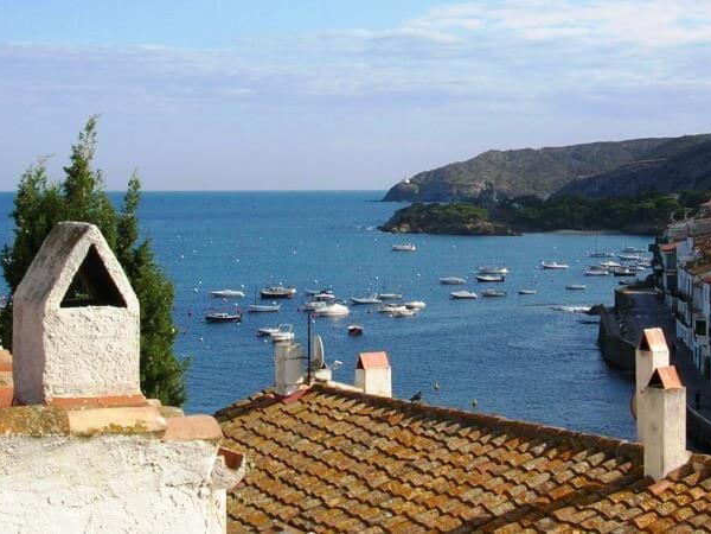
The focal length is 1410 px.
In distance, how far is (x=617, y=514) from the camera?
9.72m

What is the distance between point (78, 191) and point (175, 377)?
2.66 m

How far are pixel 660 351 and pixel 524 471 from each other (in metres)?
1.57

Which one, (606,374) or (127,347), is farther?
(606,374)

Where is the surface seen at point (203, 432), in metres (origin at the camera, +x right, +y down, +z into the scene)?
(-0.44, 0.47, 4.05)

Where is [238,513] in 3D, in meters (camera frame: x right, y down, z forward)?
(-0.88, 1.85, 10.65)

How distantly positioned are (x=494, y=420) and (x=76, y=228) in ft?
25.5

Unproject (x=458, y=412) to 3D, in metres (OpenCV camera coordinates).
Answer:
(0.88, 1.24, 12.05)

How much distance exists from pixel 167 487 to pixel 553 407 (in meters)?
50.9

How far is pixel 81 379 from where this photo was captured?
4.16 metres

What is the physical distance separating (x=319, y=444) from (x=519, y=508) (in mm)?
2353

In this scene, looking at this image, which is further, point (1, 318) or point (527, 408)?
point (527, 408)

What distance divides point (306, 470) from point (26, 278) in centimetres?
732

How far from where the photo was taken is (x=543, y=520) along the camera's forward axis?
9851 millimetres

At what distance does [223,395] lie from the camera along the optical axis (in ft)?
177

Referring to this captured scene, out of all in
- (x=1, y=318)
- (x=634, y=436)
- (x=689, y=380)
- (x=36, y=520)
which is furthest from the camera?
(x=689, y=380)

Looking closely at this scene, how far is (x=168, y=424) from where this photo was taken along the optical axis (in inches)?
162

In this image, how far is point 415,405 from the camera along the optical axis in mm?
12387

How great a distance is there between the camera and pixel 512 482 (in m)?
10.5

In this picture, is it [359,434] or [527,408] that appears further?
[527,408]

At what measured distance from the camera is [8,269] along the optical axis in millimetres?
17686

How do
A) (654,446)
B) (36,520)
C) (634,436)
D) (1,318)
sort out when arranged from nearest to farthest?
(36,520) < (654,446) < (1,318) < (634,436)

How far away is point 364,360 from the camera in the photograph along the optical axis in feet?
45.6
